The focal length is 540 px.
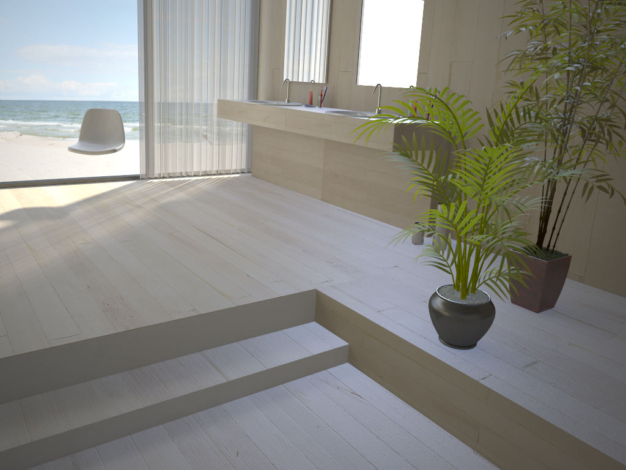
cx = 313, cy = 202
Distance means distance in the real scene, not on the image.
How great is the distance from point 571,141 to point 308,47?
2549 mm

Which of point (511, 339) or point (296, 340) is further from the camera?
point (296, 340)

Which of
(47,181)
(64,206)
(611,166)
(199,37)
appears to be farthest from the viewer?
(199,37)

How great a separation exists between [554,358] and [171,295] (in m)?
1.64

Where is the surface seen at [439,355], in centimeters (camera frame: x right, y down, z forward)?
(48, 59, 208)

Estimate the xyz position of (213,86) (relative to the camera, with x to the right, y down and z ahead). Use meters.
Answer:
(-0.96, -1.11, 5.19)

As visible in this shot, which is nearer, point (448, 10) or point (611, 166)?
point (611, 166)

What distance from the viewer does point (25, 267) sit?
2.73 m

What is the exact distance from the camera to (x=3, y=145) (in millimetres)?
13371

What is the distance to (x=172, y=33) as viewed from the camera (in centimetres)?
487

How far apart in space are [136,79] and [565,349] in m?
14.0

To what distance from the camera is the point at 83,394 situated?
199cm

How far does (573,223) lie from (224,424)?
2131 mm

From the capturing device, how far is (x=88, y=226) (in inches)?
138

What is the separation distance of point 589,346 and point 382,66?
8.31 ft

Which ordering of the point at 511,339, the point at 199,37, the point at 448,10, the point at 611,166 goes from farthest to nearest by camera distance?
the point at 199,37
the point at 448,10
the point at 611,166
the point at 511,339

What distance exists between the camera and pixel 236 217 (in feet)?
12.9

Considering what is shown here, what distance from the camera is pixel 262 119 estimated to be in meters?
4.53

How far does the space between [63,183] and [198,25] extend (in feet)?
6.11

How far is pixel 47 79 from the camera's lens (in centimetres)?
1353

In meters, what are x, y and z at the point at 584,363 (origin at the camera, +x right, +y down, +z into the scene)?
(1.04, 0.62, 2.08)

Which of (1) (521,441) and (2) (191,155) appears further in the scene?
(2) (191,155)

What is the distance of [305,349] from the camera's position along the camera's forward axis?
2417 mm
